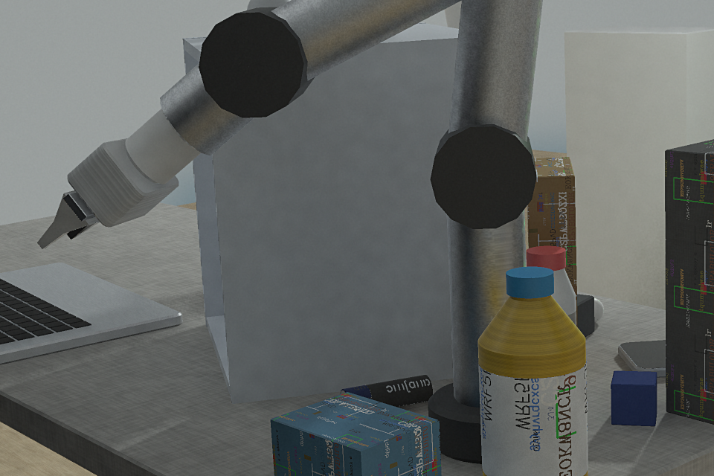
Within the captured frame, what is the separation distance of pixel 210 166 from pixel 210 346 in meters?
0.171

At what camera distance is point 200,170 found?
1253mm

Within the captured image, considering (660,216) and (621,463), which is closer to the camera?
(621,463)

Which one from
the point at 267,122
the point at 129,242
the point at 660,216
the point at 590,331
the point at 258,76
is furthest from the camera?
the point at 660,216

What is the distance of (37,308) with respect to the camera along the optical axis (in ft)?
4.404

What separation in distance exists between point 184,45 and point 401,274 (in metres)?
0.324

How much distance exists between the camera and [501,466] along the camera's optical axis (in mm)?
835

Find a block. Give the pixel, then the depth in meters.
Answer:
[634, 398], 0.959 meters

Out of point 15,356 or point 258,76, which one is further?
point 15,356

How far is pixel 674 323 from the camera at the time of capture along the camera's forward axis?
38.08 inches

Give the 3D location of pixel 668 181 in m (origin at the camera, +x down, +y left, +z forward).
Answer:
(-0.041, -0.223, 0.949)

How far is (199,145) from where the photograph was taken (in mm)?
898

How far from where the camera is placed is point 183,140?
0.900 meters

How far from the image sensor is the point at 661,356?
43.02 inches

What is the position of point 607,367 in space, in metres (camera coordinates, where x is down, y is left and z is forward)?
(0.107, -0.208, 1.100)

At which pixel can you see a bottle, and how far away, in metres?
(532, 384), 0.813 metres

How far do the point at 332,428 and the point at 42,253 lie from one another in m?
0.922

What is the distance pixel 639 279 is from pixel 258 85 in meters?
3.249

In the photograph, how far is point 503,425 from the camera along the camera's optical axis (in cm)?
82.8
